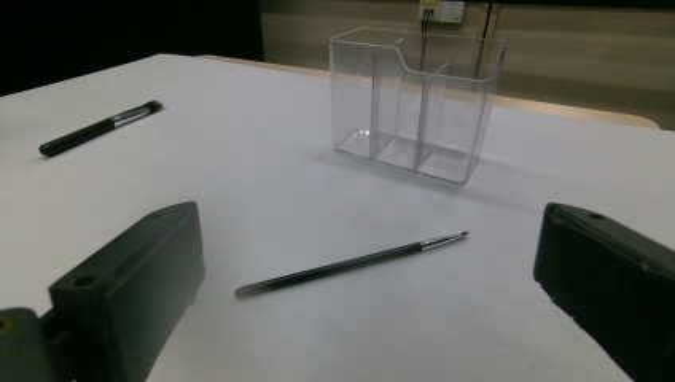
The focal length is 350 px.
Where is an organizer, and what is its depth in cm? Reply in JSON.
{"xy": [413, 80], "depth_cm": 25.3}
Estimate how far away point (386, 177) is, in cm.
29.1
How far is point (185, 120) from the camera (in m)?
0.403
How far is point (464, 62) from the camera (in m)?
0.285
